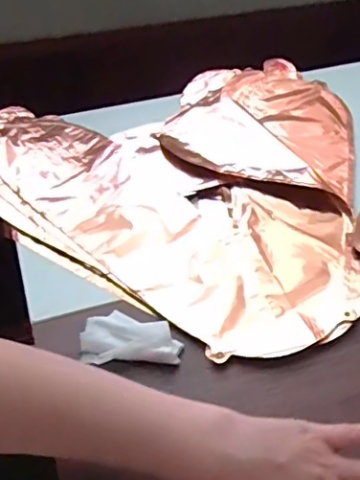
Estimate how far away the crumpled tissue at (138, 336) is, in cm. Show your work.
Edge pixels: (80, 345), (184, 345)
True size ≈ 8.3 cm
Apparent size = 184 − 80 = 104 px
Focal length ≈ 550 px
Distance from the camera = focal length × true size ÷ apparent size = 550 × 8.3 ÷ 104 = 43.9 cm
